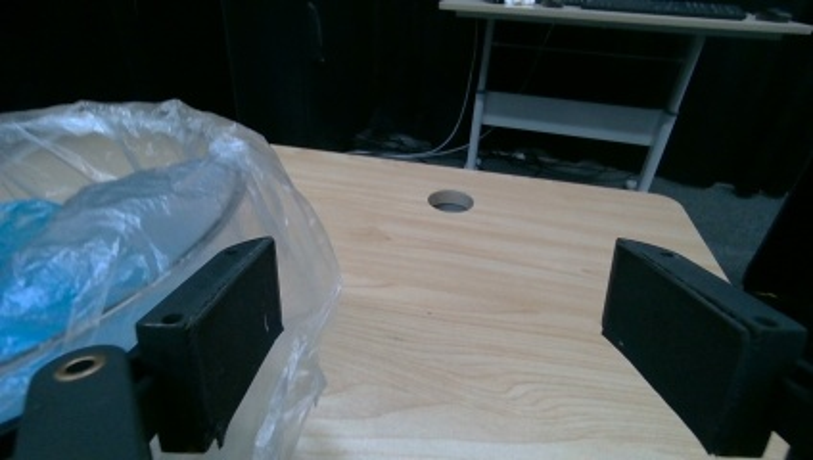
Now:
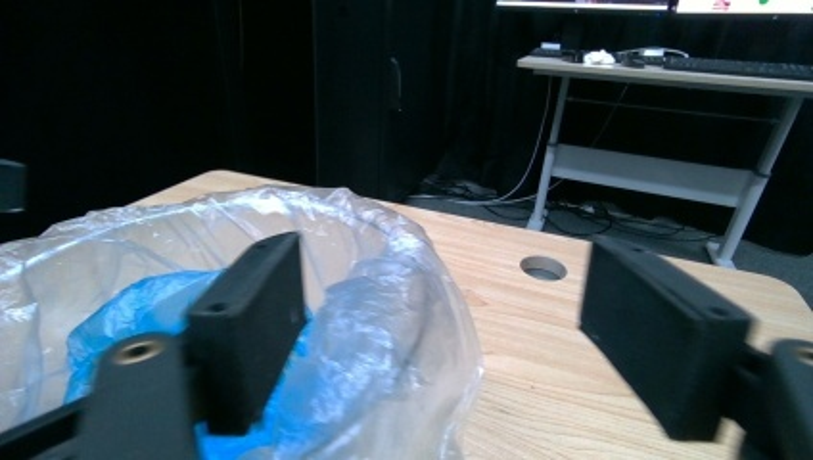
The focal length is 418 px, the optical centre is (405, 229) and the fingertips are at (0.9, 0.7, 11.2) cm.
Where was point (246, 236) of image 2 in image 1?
[65, 165]
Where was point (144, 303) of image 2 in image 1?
out of view
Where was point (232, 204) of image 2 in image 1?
[36, 124]
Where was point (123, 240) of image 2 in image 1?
out of view
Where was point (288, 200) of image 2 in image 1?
[107, 116]
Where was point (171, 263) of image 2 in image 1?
out of view
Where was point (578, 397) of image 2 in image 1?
[474, 318]
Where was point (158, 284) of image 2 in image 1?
out of view
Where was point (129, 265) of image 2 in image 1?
out of view
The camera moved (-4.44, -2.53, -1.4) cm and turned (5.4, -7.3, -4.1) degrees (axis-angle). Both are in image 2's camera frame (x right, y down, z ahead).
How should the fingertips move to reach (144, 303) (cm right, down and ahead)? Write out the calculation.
In image 1: out of view, so can't triangulate
Depth by eye ≈ 17.2 cm
Right of the camera = (x - centre x) × depth / focal length = (144 - 405) × 17.2 / 418 = -10.7 cm
Down from the camera = (y - centre y) × depth / focal length = (303 - 229) × 17.2 / 418 = 3.0 cm
Offset = (right, down, depth) - fingertips = (-10.7, 3.0, 17.2) - (0.9, 0.7, 11.2) = (-11.6, 2.3, 6.0) cm
If I closed now, would that point be between the fingertips? no
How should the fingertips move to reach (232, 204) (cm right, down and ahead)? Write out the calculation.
In image 1: (36, 124)
Lens distortion: small
Without the rotation = (36, 124) rotated by (-5.4, 7.3, 4.1) degrees = (133, 151)
Parallax in x = 133 - 232 = -99 px
Pixels from centre = 133 - 405 = -272 px
Depth = (focal length × move right - pixels from centre × move ahead) / parallax = (418 × (-4.44) - (-272) × (-1.4)) / (-99) = (-1855.92 - 380.8) / (-99) = -2236.72 / (-99) = 22.6 cm
Right of the camera = (x - centre x) × depth / focal length = (232 - 405) × 22.6 / 418 = -9.4 cm
Down from the camera = (y - centre y) × depth / focal length = (204 - 229) × 22.6 / 418 = -1.4 cm
Offset = (right, down, depth) - fingertips = (-9.4, -1.4, 22.6) - (0.9, 0.7, 11.2) = (-10.3, -2.1, 11.4) cm
If I closed now, would that point be between the fingertips? no
